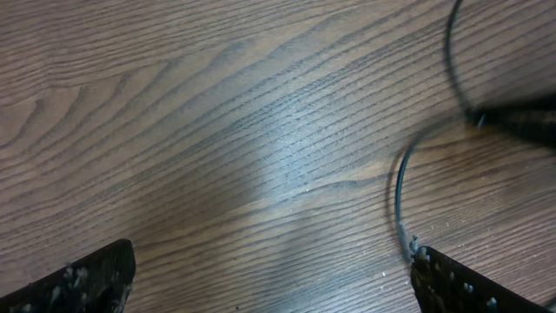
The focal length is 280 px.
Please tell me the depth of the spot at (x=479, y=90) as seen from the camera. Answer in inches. 9.1 inches
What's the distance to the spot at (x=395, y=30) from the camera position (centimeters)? 22.8 centimeters
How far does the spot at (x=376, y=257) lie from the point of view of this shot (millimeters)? 217 millimeters
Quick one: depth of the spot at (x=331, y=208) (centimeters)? 21.5 centimeters
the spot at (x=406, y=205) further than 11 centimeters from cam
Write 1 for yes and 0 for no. 1
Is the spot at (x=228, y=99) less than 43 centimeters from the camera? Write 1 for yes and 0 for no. 1
